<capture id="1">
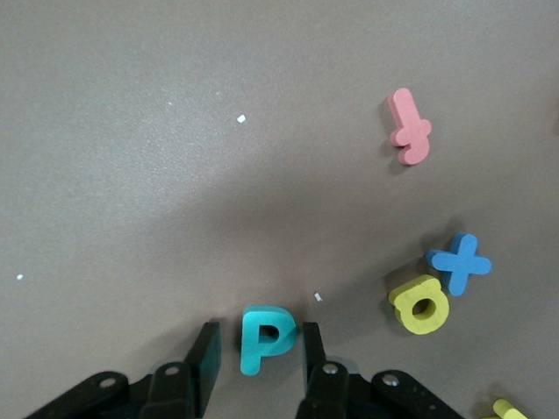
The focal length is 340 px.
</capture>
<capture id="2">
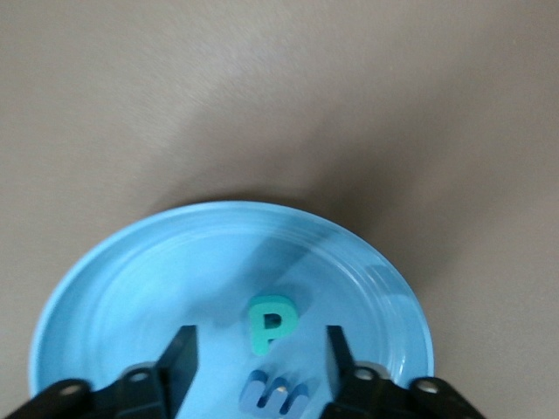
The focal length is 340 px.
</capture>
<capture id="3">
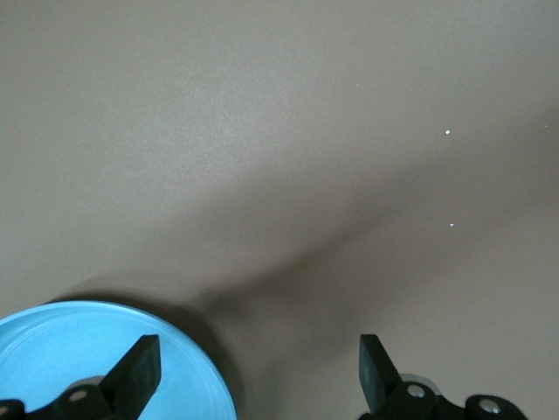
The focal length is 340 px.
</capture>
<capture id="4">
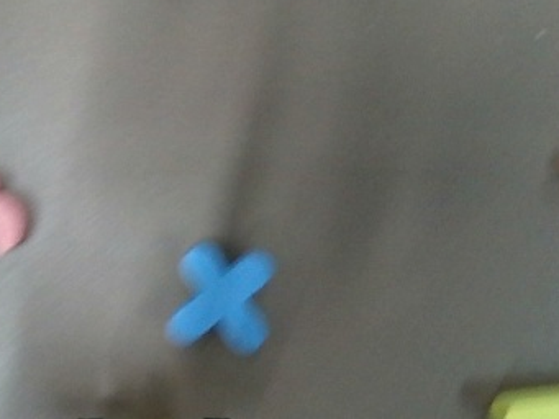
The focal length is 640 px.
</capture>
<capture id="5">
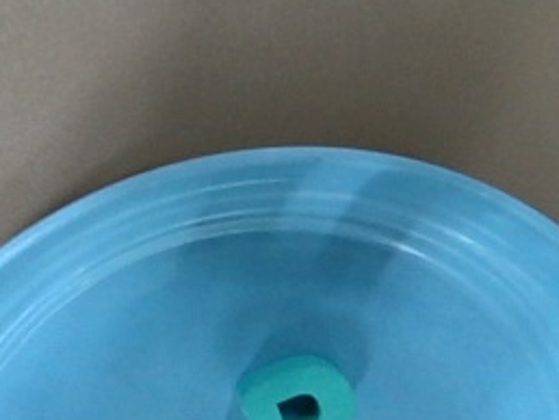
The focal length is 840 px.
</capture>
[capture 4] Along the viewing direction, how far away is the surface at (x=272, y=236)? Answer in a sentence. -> Looking through the camera, the surface at (x=272, y=236) is about 16.8cm away.
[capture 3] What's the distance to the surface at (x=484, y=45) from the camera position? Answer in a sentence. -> The scene depth at the surface at (x=484, y=45) is 23.8cm.
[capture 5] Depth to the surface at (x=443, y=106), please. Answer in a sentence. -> The distance from the camera to the surface at (x=443, y=106) is 19.8cm.
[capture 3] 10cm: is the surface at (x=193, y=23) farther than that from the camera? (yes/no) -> Yes
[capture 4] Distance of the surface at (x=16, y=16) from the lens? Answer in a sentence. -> By my estimate, the surface at (x=16, y=16) is 15.4cm from the camera.
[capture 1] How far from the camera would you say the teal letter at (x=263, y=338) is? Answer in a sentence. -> The distance between the camera and the teal letter at (x=263, y=338) comes out to 15.8cm.
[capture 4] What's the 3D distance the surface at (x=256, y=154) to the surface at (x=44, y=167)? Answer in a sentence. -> The actual distance between the surface at (x=256, y=154) and the surface at (x=44, y=167) is close to 5.5cm.
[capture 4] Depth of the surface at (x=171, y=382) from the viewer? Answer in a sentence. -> Seen from the camera, the surface at (x=171, y=382) lies at a depth of 16.6cm.
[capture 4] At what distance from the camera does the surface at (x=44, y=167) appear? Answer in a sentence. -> The camera is separated from the surface at (x=44, y=167) by 15.7cm.
